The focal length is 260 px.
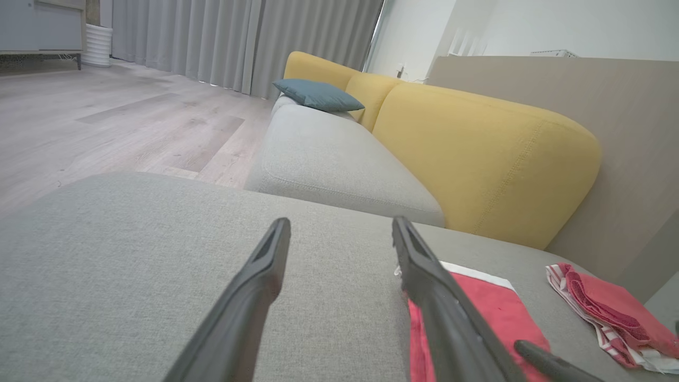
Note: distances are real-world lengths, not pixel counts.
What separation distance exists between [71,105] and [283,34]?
2512mm

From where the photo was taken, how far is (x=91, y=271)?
22.5cm

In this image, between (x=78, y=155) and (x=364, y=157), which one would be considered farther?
(x=78, y=155)

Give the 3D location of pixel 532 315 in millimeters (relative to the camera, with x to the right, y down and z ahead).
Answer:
(262, 154, 342)

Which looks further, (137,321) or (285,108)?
(285,108)

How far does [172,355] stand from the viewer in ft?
0.610

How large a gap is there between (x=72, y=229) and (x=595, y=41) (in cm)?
168.4

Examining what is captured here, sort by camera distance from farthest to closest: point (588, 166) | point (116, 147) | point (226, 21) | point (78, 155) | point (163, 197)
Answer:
point (226, 21) > point (116, 147) > point (78, 155) > point (588, 166) > point (163, 197)

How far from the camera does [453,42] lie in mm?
1687

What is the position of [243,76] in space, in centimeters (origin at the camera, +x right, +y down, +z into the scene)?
(-124.1, -163.6, 332.7)

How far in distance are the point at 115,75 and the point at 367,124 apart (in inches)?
95.83

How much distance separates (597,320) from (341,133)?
3.160ft

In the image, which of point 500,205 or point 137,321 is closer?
point 137,321

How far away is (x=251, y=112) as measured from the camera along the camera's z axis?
2.607m

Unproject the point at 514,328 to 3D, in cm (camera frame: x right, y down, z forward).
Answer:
(17.5, 12.6, 25.4)

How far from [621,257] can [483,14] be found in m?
1.709

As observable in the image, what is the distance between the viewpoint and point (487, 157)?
0.707m

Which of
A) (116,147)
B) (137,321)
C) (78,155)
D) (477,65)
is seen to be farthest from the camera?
(477,65)

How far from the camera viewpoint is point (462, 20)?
1640 millimetres

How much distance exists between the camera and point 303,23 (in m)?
3.186

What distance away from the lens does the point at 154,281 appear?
0.233 meters

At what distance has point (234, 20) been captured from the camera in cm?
303.6

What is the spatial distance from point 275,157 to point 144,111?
1598mm
